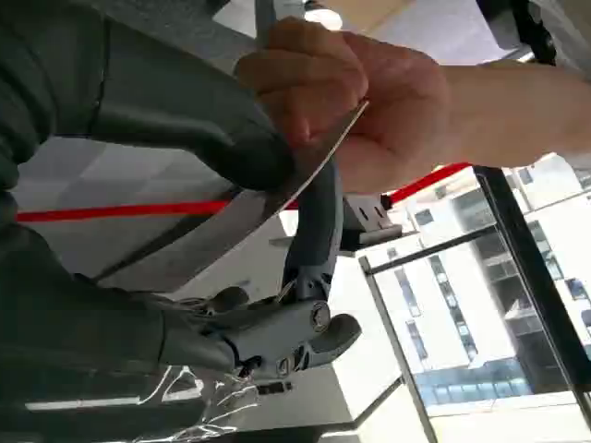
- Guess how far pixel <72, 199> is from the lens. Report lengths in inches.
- 114in
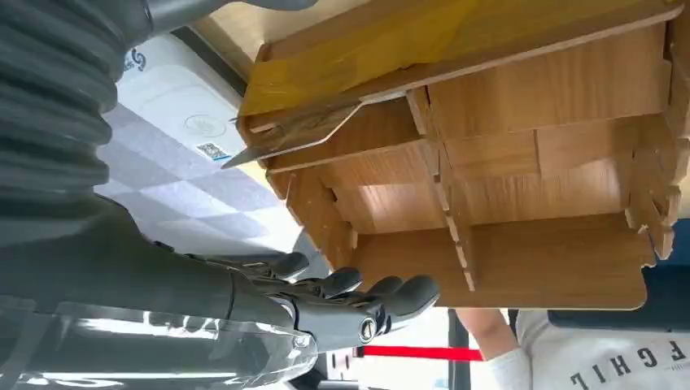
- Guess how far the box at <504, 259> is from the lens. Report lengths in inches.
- 10in
